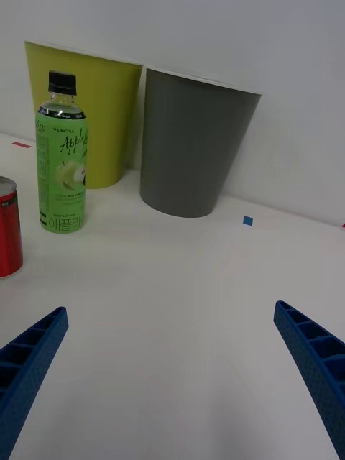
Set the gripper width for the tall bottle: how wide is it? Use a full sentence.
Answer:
To grasp the tall bottle, the gripper must open about 6.3cm.
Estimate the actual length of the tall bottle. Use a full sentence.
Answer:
End to end, the tall bottle spans about 20.7cm.
